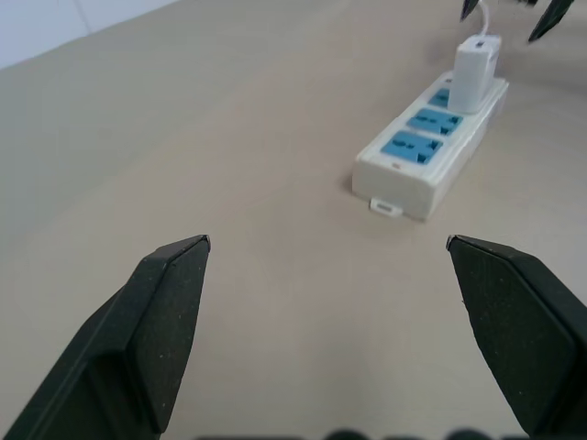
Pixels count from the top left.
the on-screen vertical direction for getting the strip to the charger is up
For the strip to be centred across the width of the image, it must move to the left.
